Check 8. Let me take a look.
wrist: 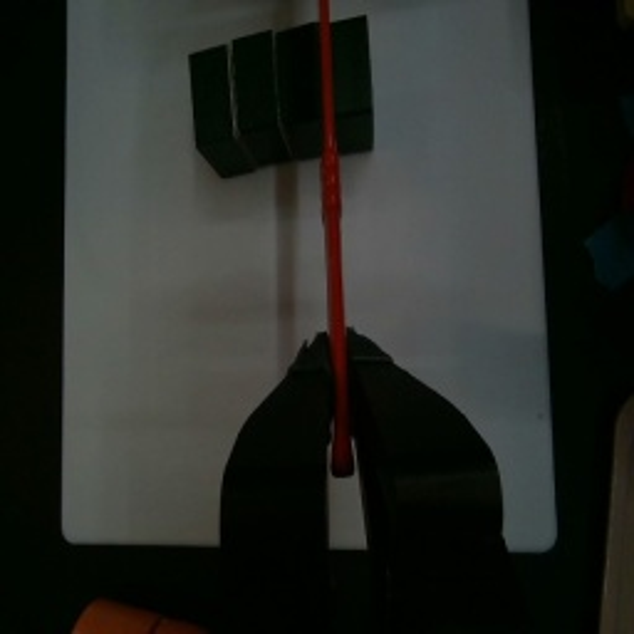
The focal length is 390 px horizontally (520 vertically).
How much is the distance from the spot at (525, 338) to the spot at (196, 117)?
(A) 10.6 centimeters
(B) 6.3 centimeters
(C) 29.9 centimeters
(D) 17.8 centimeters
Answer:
(D)
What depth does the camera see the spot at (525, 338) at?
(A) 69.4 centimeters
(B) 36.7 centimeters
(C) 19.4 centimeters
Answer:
(C)
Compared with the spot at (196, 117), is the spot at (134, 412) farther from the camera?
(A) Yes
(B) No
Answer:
(A)
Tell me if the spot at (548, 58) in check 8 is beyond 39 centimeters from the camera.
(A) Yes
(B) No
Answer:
(B)
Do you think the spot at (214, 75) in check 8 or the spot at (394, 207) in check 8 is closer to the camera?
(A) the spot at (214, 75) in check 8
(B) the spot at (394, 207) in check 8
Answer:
(A)
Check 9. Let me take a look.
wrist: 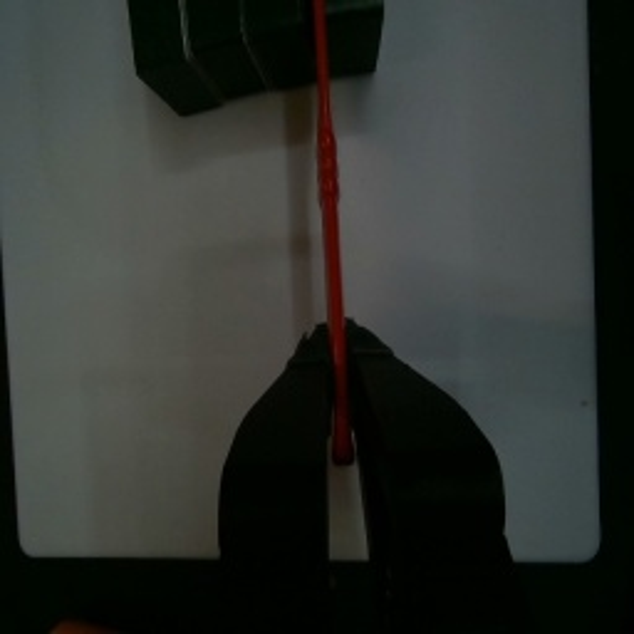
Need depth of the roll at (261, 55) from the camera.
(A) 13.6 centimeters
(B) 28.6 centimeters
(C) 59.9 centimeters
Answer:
(A)
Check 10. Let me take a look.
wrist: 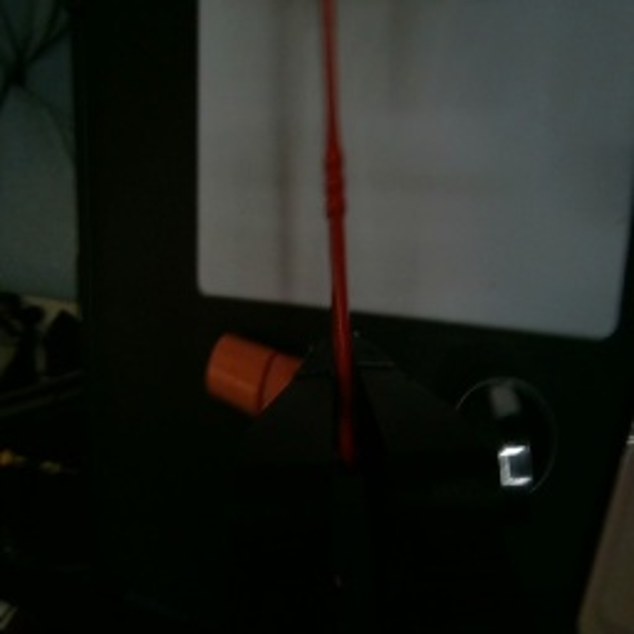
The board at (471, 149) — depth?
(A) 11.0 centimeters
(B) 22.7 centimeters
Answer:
(B)
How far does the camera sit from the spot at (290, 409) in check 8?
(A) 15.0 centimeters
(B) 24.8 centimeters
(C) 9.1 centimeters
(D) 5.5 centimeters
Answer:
(C)
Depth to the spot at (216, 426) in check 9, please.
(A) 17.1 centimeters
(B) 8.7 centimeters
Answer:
(A)
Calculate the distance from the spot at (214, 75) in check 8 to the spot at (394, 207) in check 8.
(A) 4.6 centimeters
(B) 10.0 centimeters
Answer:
(B)
